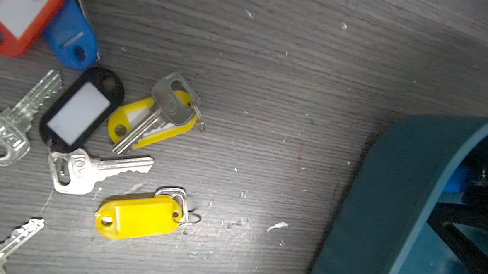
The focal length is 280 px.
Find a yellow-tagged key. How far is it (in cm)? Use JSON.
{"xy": [154, 215], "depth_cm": 16.5}
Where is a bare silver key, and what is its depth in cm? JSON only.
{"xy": [77, 170], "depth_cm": 15.0}
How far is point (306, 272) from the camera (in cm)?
21.7
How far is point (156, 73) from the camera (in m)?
0.148
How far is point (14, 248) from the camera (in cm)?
15.4
